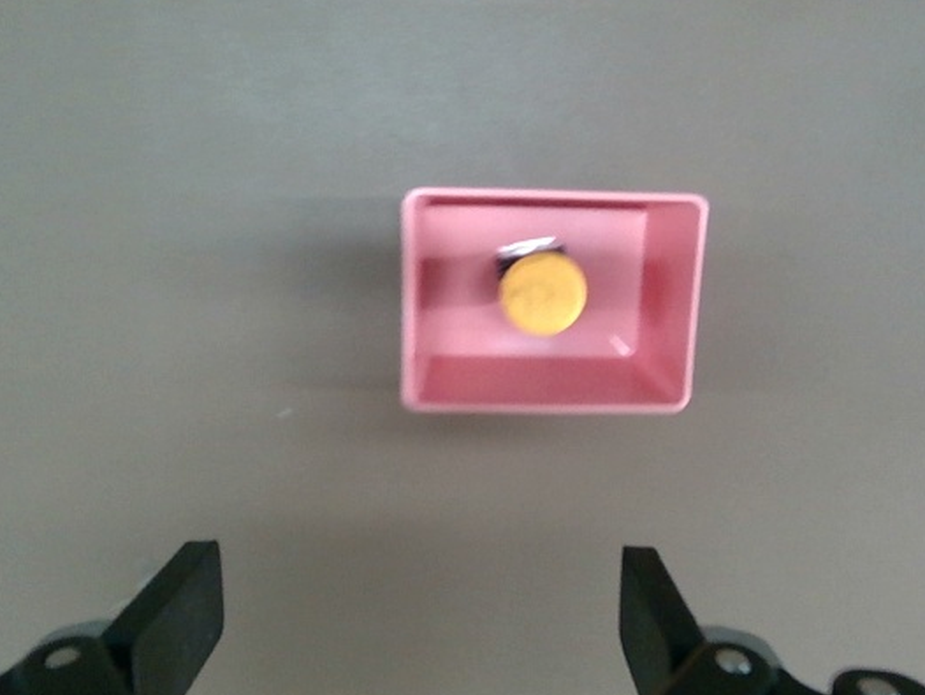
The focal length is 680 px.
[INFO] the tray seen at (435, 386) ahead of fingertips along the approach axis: 7.9 in.
